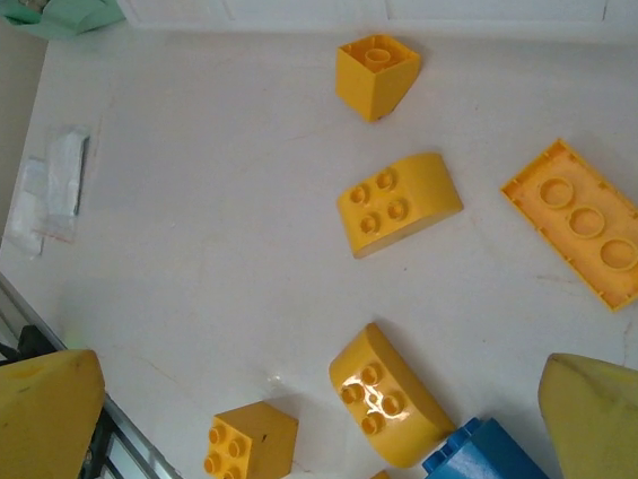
In the camera image, is the yellow cube at (378, 68) up or down from the blue brick at (479, 456)?

Up

Across the image, toward the yellow cube at (378, 68), which way does the blue brick at (479, 456) need to go? Left or right?

Left

Using the yellow brick at (403, 423) as the anchor, which vertical direction in the image is the yellow cube at (378, 68)? Answer up or down.

Up

